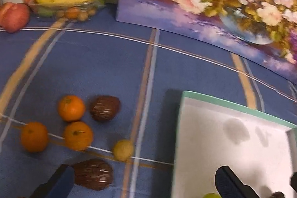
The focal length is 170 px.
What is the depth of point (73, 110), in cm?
20.7
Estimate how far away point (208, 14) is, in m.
0.316
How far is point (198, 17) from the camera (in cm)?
32.6
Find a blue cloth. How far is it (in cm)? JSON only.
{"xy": [85, 59], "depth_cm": 27.9}
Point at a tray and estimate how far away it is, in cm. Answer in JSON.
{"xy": [236, 107], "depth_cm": 25.6}
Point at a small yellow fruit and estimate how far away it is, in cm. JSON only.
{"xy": [123, 149], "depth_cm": 20.0}
